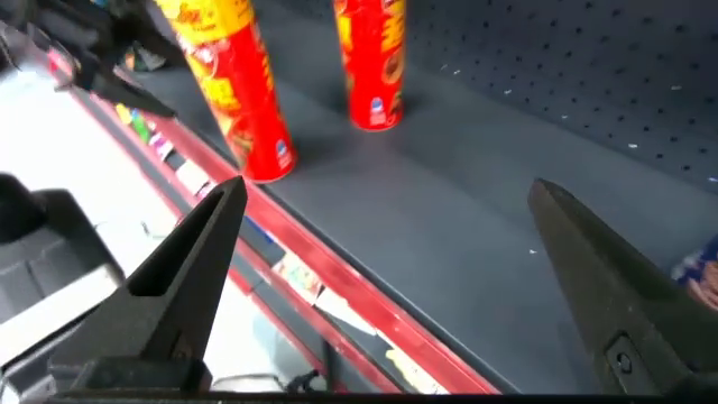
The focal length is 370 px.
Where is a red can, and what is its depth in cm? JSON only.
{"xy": [370, 18], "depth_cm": 32.5}
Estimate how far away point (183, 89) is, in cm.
53.4
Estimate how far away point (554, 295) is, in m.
0.308
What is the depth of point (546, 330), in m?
0.291
